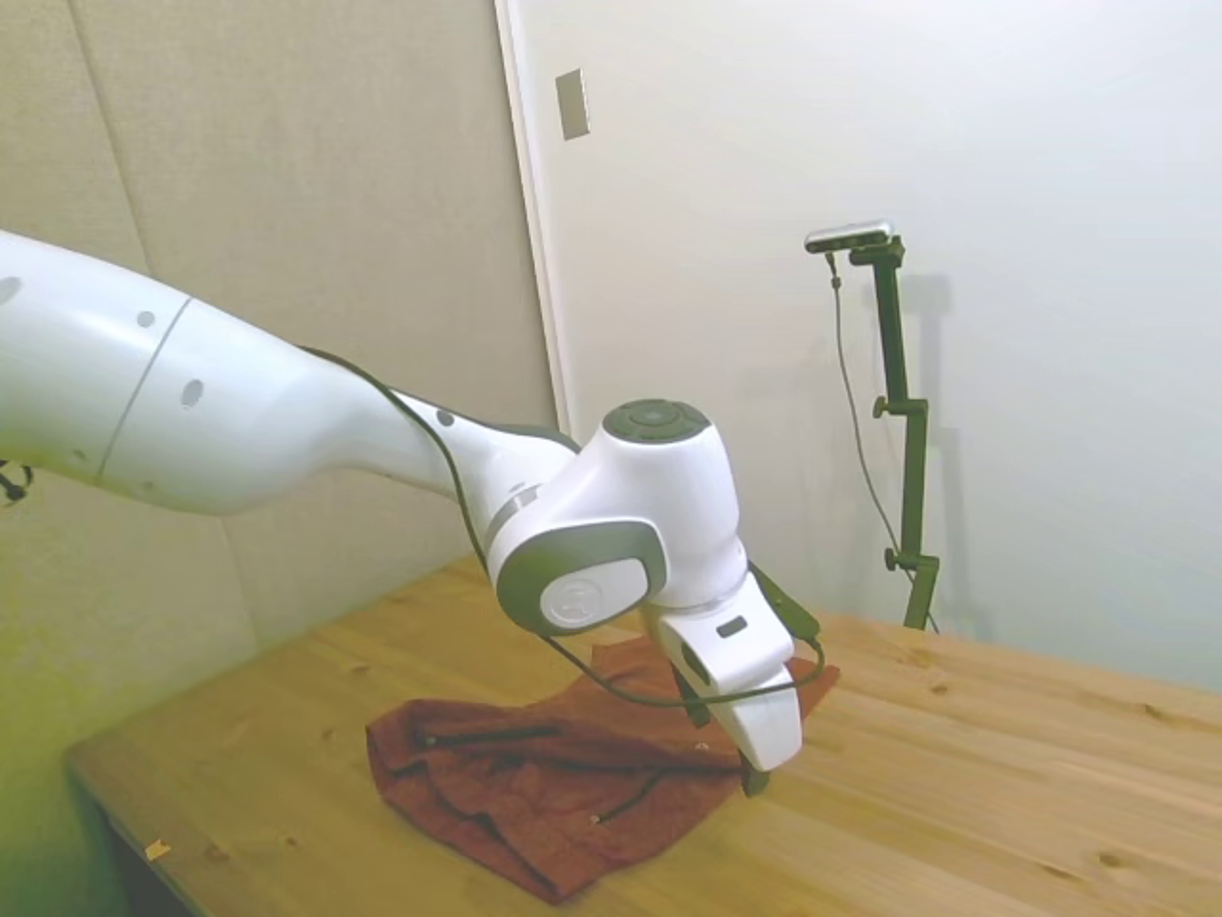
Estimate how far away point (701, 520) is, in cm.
47.9
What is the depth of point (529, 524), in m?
0.463
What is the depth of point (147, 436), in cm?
34.7
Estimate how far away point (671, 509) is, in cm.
47.1
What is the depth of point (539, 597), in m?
0.458
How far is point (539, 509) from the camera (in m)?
0.468
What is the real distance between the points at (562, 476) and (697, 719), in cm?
32.2
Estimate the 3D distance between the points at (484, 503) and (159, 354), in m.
0.228
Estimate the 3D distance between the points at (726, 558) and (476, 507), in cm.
18.1
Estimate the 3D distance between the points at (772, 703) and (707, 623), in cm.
6.7
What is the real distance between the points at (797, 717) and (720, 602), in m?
0.093
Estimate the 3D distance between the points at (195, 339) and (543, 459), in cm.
23.5
